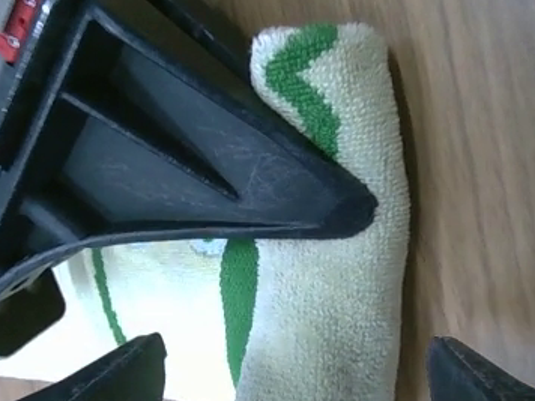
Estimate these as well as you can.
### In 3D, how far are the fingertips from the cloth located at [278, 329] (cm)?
0.9

